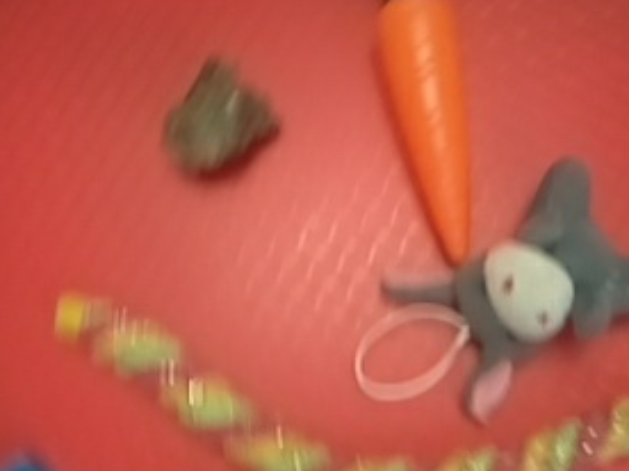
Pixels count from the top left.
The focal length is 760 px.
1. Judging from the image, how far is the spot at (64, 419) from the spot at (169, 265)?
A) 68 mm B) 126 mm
A
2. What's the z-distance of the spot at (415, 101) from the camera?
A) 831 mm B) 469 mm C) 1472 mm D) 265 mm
D
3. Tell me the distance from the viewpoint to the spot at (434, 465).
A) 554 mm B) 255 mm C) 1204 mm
B
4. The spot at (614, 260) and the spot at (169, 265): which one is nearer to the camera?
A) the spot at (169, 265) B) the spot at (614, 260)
B
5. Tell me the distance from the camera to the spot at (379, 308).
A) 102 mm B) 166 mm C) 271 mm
C
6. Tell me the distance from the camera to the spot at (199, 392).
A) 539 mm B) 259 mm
B
